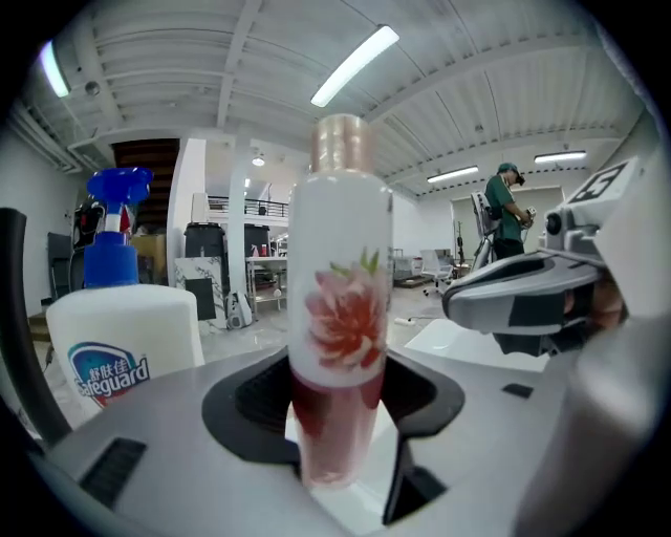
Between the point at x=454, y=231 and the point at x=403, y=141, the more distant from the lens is the point at x=454, y=231.
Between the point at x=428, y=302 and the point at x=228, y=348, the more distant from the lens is the point at x=428, y=302.
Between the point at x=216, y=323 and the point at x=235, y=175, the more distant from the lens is the point at x=235, y=175.
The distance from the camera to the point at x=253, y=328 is 1.69 m.
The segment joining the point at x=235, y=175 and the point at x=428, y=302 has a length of 3.73 m.
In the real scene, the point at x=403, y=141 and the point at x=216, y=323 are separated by 4.14 m, point to point.
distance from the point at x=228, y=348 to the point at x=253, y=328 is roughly 0.47 m
